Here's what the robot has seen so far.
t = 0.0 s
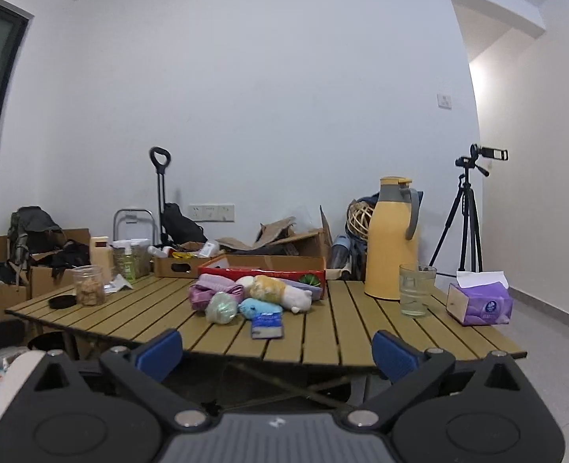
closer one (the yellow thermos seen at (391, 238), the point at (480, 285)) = the point at (480, 285)
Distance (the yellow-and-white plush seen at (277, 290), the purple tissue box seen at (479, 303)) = 429 mm
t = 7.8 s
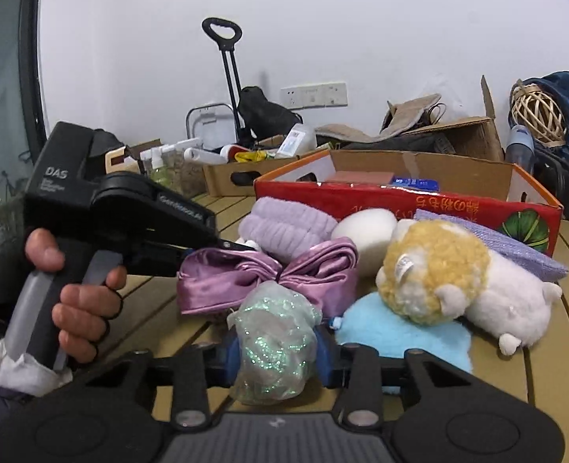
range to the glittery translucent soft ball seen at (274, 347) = 114 mm
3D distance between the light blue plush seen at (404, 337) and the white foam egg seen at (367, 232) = 89 mm
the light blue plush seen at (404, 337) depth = 135 mm
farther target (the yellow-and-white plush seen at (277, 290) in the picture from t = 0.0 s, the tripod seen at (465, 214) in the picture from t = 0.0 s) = the tripod
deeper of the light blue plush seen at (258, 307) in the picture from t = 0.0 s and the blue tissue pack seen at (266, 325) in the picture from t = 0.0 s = the light blue plush
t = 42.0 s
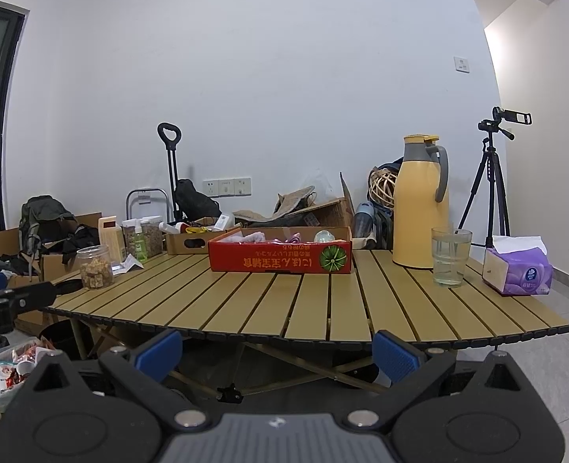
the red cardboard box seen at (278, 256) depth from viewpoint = 642 mm
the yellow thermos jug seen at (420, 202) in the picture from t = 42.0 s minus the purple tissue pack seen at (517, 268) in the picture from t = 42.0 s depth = 198 mm
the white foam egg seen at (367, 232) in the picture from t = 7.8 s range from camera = 207 mm
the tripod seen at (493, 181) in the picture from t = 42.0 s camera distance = 1016 mm
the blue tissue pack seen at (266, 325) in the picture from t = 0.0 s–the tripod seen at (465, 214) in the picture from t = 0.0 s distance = 1107 mm
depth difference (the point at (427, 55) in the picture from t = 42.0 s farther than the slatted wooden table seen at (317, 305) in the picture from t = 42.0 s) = 759 mm
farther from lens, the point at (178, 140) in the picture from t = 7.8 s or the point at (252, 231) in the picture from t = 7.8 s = the point at (178, 140) in the picture from t = 7.8 s
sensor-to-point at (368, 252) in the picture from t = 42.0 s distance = 813 mm
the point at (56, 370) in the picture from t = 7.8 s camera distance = 127 mm
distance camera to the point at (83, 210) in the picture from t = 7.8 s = 145 mm
